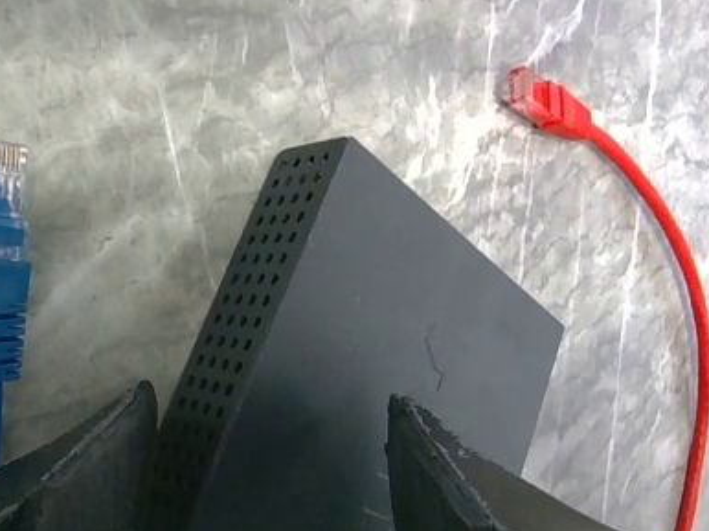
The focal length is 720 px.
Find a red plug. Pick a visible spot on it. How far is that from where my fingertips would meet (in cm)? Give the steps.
Where the fingertips would meet: at (270, 408), depth ~ 14.9 cm
Red plug: at (535, 98), depth ~ 22.7 cm
Forward = object depth - fingertip depth = 22.7 - 14.9 = 7.8 cm
Right of the fingertips ~ 8.1 cm
Down from the fingertips ~ -8.9 cm
Total distance = sqrt(forward**2 + right**2 + down**2) = sqrt(7.8**2 + 8.1**2 + (-8.9)**2) = 14.3 cm
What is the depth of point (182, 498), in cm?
13.7
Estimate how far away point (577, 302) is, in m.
0.26
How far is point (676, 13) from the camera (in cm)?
30.4
